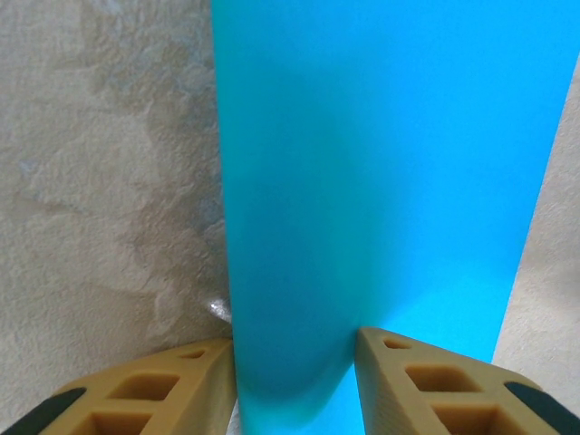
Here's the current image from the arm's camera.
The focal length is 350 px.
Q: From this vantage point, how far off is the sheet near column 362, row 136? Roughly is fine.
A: 3 in.
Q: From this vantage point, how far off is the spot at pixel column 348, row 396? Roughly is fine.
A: 4 in.
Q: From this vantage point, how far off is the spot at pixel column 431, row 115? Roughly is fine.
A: 3 in.
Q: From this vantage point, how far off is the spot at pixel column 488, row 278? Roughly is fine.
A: 4 in.
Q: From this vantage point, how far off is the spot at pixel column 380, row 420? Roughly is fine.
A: 3 in.
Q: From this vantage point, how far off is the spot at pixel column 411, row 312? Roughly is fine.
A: 4 in.
